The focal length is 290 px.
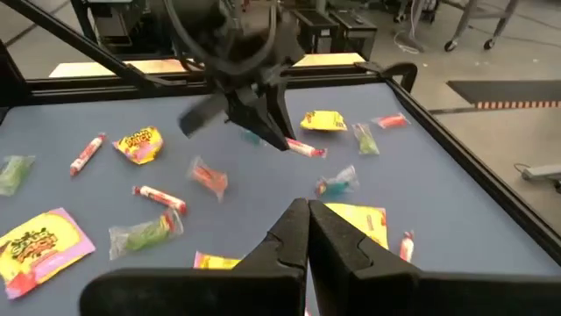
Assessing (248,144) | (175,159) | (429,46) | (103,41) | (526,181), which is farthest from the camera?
(429,46)

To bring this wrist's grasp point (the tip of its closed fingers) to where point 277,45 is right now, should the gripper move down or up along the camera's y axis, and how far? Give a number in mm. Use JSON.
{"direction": "up", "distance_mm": 130}

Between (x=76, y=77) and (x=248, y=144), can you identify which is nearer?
(x=248, y=144)

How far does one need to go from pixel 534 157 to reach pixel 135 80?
2.357 m

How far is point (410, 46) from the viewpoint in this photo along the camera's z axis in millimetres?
3243

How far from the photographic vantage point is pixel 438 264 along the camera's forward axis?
31.7cm

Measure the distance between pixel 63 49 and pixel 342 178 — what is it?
323.8cm

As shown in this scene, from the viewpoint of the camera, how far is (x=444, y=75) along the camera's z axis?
2733mm

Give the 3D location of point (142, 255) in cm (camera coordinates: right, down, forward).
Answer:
(-15.2, 10.4, 30.7)

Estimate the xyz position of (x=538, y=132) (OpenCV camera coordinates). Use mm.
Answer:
(1891, -196, 2084)

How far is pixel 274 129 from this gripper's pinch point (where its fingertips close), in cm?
23.0

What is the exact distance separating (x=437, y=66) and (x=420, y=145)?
9.544 ft

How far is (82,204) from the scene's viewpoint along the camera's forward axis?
0.353 meters

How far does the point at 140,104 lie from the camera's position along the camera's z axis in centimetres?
52.9

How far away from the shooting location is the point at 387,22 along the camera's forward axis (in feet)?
12.693

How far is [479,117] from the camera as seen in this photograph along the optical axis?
2208mm

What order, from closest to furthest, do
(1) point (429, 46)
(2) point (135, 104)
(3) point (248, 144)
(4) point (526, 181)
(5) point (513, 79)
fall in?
1. (3) point (248, 144)
2. (2) point (135, 104)
3. (4) point (526, 181)
4. (5) point (513, 79)
5. (1) point (429, 46)

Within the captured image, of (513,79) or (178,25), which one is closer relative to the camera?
(178,25)

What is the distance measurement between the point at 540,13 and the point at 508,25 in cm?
67.5

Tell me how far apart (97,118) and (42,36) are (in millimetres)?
3314

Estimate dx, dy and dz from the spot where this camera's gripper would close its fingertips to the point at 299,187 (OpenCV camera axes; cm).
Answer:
(1.2, 2.0, 28.4)

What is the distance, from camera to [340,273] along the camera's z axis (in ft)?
0.216

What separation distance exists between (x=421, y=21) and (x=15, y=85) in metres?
4.558

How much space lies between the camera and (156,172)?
0.401m

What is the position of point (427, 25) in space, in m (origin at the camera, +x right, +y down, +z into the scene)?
(1.953, -1.804, 3.814)

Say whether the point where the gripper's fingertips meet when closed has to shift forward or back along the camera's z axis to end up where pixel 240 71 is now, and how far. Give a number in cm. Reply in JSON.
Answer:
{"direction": "forward", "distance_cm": 18.4}

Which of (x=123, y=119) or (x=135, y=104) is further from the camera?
(x=135, y=104)
